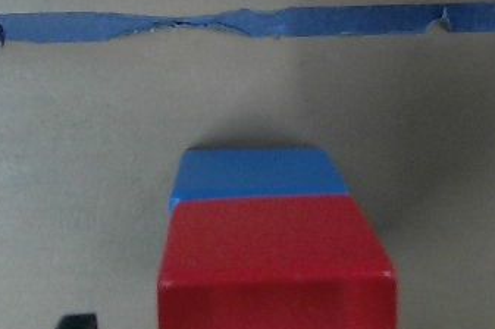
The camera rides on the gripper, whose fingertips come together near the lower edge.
**What is the lateral distance, with direction, from the gripper tips to the blue block near x=209, y=172? I need it in cm. Number only. Use signs: + is right.**
-2.5

**Is the red block near x=276, y=287 at a distance of less than 7 cm from the tips of the gripper fingers?**
yes

**Does the TCP fall short of the blue block near x=209, y=172 after 10 cm along its heading?**
no

**For the tool to point directly at the blue block near x=209, y=172, does it move up or down in the camera picture?**
up

